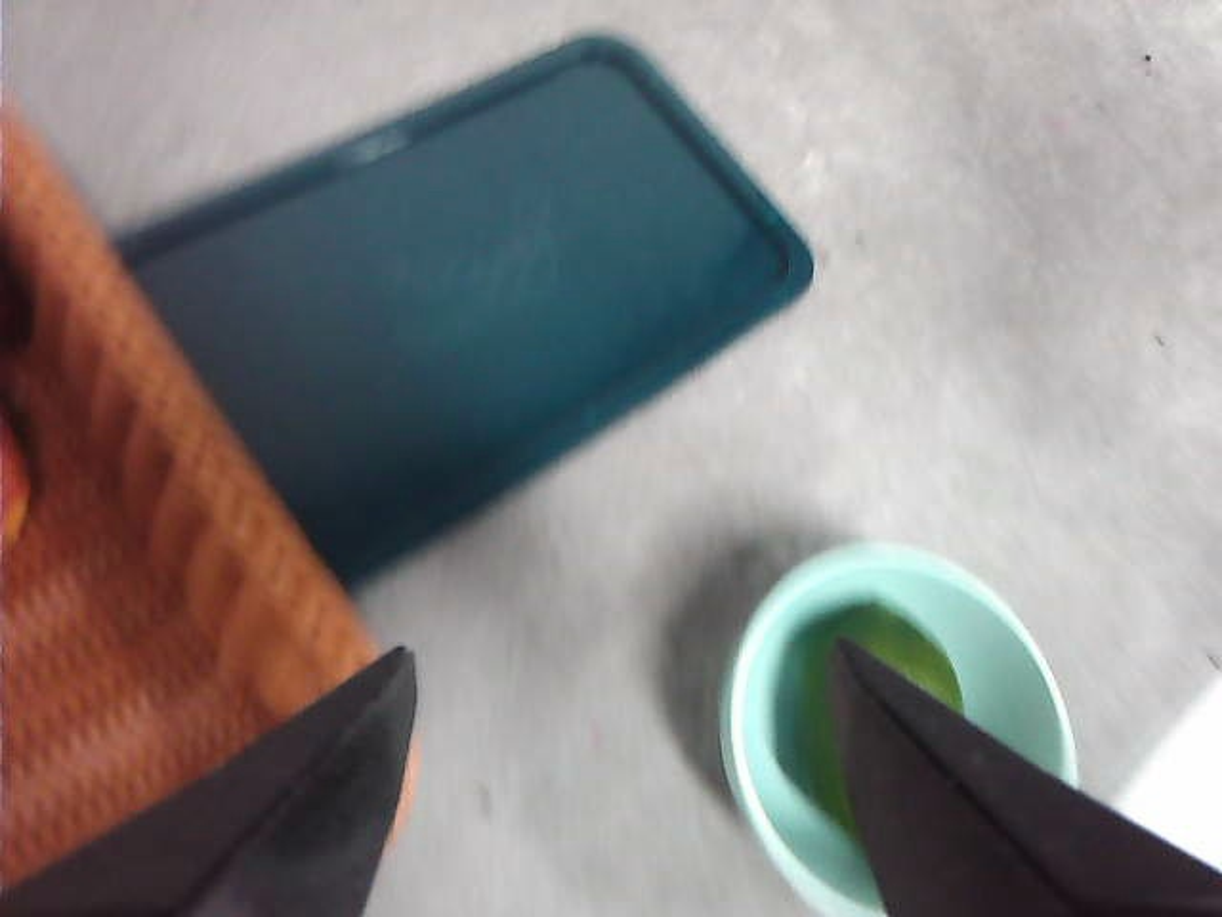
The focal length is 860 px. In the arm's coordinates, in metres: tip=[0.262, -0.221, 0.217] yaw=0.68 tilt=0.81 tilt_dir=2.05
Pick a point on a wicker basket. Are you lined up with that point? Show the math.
Wicker basket: at (176, 619)
Spot straight below the gripper: (514, 782)
Offset right in the picture ≈ -0.112 m
Offset up in the picture ≈ 0.047 m
Picture right, in the arm's axes = (cos(yaw), sin(yaw)) = (cos(0.68), sin(0.68)) = (0.778, 0.629)
Picture up, in the arm's axes = (-sin(yaw), cos(yaw)) = (-0.629, 0.778)
Move = offset right · picture right + offset up · picture up = -0.112 · (0.778, 0.629) + 0.047 · (-0.629, 0.778) = (-0.117, -0.034) m
Goal = tip + move = (0.262, -0.221) + (-0.117, -0.034) = (0.145, -0.255) m
Length of the move = √((-0.117)² + (-0.034)²) = 0.122 m
Lined up (within 0.02 m)? 0.122 ≥ 0.02, so no
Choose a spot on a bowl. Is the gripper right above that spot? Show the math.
Bowl: at (1012, 698)
Spot straight below the gripper: (514, 782)
Offset right in the picture ≈ 0.170 m
Offset up in the picture ≈ 0.027 m
Picture right, in the arm's axes = (cos(yaw), sin(yaw)) = (cos(0.68), sin(0.68)) = (0.778, 0.629)
Picture up, in the arm's axes = (-sin(yaw), cos(yaw)) = (-0.629, 0.778)
Move = offset right · picture right + offset up · picture up = 0.170 · (0.778, 0.629) + 0.027 · (-0.629, 0.778) = (0.115, 0.128) m
Goal = tip + move = (0.262, -0.221) + (0.115, 0.128) = (0.377, -0.093) m
Length of the move = √(0.115² + 0.128²) = 0.172 m
Lined up (within 0.02 m)? 0.172 ≥ 0.02, so no
